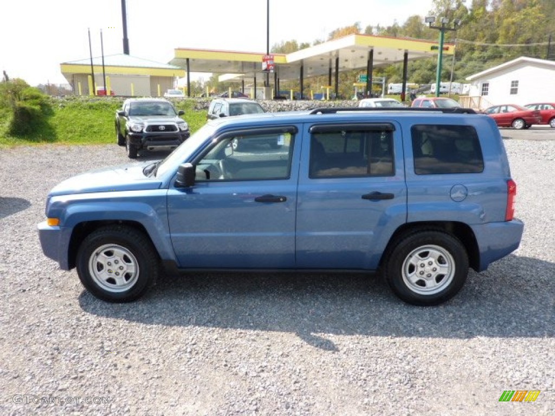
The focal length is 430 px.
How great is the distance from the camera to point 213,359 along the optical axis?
10.9 ft

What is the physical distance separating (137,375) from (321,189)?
213cm

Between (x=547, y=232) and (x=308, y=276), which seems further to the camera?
(x=547, y=232)

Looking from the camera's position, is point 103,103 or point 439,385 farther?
point 103,103

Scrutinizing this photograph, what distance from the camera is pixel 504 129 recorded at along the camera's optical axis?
82.9ft

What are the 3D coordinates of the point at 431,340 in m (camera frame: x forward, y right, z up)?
(3.56, 1.28, -1.10)

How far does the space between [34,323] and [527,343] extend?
424cm

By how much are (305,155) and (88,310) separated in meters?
2.54

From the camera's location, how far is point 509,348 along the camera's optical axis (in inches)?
136

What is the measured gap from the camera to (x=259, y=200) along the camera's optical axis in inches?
153

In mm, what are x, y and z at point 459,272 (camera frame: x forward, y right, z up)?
(4004, 1702, -606)

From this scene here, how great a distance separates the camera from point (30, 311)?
4.06 m

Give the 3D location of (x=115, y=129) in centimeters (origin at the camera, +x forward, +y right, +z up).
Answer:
(1919, -726, 351)

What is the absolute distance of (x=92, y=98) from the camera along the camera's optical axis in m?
24.3

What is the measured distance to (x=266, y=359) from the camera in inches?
130

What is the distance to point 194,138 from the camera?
4.32 metres

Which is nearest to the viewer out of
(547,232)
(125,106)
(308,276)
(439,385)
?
(439,385)

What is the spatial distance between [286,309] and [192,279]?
1255mm

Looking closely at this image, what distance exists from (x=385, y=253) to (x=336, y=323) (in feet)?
2.71

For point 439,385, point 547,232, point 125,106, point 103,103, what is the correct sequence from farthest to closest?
point 103,103 > point 125,106 > point 547,232 > point 439,385

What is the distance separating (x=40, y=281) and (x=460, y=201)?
4.44 metres

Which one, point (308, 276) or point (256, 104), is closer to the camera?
point (308, 276)

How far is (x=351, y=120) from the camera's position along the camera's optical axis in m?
4.00
